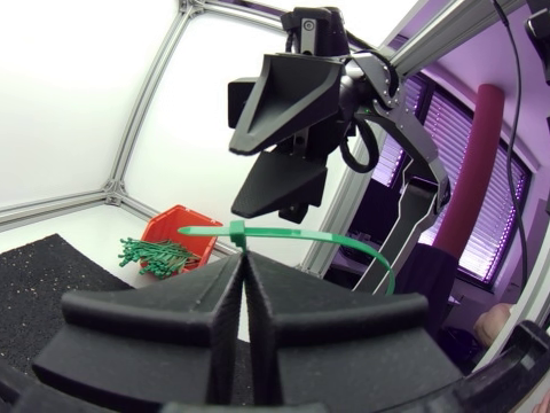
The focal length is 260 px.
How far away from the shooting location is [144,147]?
2.566ft

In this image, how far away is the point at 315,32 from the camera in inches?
5.17

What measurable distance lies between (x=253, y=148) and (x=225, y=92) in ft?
2.38

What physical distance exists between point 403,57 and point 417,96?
2135mm

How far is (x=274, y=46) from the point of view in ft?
2.36

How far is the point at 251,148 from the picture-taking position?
119 mm

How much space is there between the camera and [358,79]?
9.27 inches

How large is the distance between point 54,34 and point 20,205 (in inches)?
15.45

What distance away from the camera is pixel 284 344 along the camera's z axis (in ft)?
0.12

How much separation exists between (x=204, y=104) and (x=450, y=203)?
227.4cm

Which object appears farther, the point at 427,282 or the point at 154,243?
the point at 427,282

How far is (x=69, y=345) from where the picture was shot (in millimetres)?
28

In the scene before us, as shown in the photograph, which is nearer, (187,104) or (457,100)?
(187,104)

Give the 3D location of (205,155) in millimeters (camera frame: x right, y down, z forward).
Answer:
(-217, -160, 786)

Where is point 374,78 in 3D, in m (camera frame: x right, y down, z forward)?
(0.103, -0.124, 0.224)

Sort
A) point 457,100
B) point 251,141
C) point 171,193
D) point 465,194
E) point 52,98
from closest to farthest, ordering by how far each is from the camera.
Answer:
point 251,141
point 52,98
point 171,193
point 465,194
point 457,100

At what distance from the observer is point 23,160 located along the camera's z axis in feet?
1.19

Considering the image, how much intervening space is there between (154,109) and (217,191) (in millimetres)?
354

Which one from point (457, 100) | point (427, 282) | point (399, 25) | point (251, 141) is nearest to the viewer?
point (251, 141)

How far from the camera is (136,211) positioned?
0.78 m

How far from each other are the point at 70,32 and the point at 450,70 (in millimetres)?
3006

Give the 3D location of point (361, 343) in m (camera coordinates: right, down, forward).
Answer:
(0.015, 0.023, 0.037)

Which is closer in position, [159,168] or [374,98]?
[374,98]
